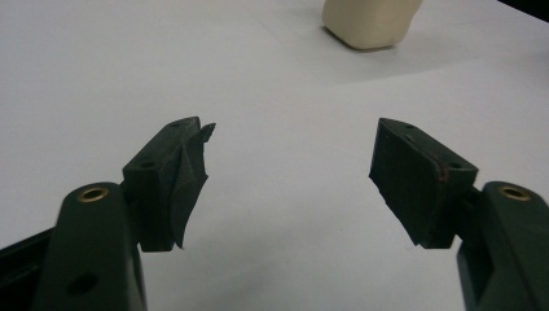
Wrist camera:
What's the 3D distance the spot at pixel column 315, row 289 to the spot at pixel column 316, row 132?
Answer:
0.111m
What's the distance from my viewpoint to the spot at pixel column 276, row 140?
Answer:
0.196m
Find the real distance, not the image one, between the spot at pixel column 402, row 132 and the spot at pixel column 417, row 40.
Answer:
0.330m
